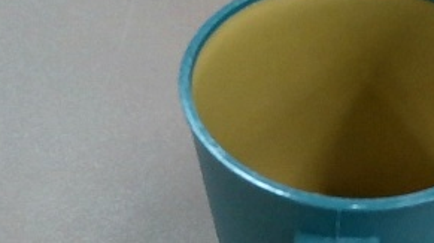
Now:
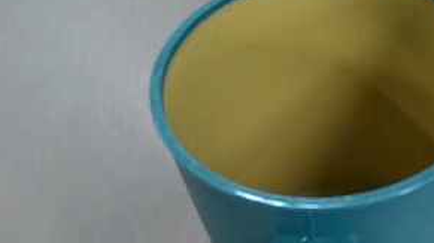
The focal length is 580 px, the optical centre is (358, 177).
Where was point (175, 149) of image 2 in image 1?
moved
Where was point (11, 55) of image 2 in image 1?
out of view
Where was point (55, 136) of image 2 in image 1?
[44, 13]
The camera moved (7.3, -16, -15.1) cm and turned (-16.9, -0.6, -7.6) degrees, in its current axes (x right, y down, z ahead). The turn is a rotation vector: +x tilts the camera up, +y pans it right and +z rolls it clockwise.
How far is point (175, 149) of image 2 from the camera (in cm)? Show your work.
Same point in image 1: it moved, so can't triangulate
Depth: about 12.0 cm
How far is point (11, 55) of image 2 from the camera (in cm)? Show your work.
Same point in image 1: out of view, so can't triangulate
Depth: about 43.1 cm
